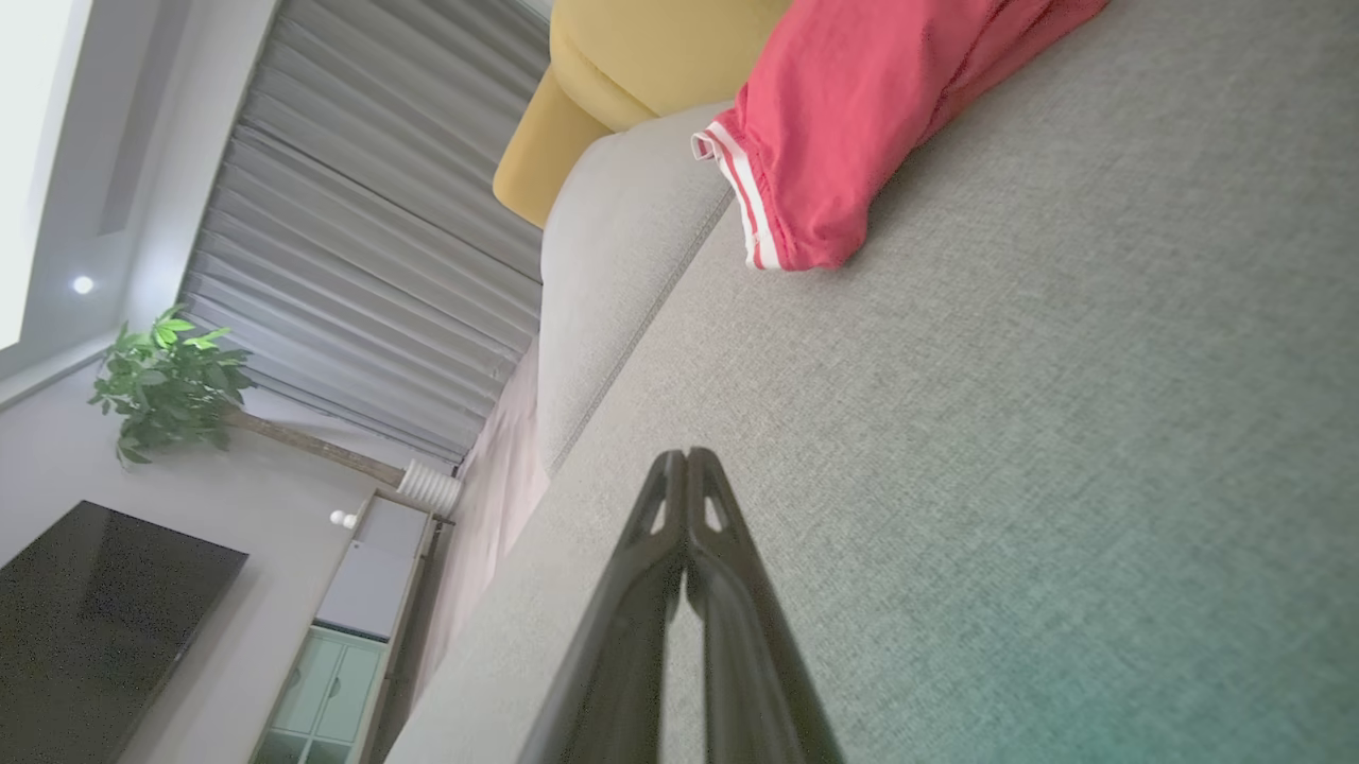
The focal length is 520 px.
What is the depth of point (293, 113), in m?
2.923
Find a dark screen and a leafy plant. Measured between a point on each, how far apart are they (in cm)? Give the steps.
Dark screen: pixel (96, 614), depth ≈ 189.0 cm
Leafy plant: pixel (164, 382), depth ≈ 261.4 cm
Gap across the image ≈ 104.4 cm
Depth gap = 261.4 − 189.0 = 72.4 cm
Total distance = √(gap across the image² + depth gap²) = √(104.4² + 72.4²) = 127.0 cm
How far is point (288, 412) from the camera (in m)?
3.407
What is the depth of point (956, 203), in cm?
18.4
